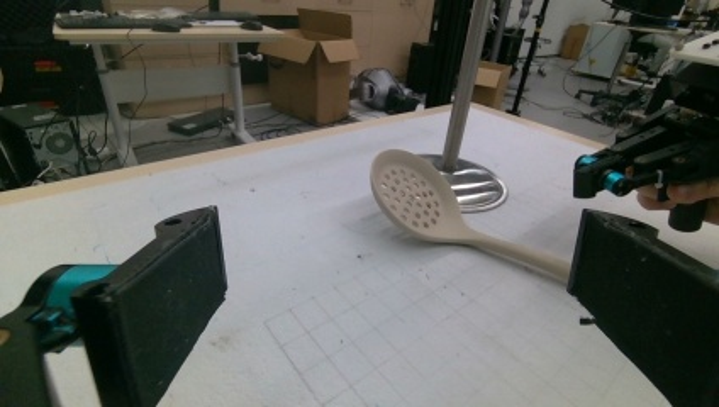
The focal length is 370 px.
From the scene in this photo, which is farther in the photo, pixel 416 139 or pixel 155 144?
pixel 155 144

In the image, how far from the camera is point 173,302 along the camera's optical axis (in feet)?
0.22

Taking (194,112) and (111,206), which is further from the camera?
(194,112)

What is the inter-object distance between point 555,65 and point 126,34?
4141 mm

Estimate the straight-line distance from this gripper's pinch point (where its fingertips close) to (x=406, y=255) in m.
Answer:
0.22

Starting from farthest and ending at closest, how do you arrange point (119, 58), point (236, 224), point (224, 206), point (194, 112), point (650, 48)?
point (650, 48)
point (194, 112)
point (119, 58)
point (224, 206)
point (236, 224)

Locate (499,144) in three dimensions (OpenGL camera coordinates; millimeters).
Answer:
(225, 91, -583)

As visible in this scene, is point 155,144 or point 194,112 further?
point 194,112

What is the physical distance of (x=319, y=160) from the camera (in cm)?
48.0

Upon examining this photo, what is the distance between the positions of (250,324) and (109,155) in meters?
1.91

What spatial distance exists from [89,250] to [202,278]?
0.29 metres

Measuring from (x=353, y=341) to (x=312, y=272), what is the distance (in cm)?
7.3

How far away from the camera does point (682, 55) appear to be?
267 millimetres

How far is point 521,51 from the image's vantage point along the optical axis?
3531 mm

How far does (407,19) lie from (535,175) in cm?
285.8

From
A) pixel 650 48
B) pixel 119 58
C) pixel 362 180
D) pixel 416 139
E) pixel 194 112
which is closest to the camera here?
pixel 362 180

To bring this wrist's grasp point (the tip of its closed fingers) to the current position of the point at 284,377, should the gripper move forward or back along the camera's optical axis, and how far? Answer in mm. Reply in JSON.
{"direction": "forward", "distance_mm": 103}

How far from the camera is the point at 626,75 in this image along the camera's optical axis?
356.7 cm

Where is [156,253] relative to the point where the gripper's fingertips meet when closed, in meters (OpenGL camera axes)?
(-0.047, -0.003, 0.046)

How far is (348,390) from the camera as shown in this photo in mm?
211

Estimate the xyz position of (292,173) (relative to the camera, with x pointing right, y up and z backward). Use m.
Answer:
(-0.078, 0.034, -0.440)

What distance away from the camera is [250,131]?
2.16 meters

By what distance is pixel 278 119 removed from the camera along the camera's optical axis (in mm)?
2372

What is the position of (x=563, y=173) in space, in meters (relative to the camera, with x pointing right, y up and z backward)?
(0.283, 0.039, -0.503)

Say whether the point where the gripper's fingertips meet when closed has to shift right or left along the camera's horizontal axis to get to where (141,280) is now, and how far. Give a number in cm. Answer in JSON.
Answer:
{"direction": "left", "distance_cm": 4.6}

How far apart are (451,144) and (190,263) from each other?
15.52 inches

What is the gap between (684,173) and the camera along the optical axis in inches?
10.63
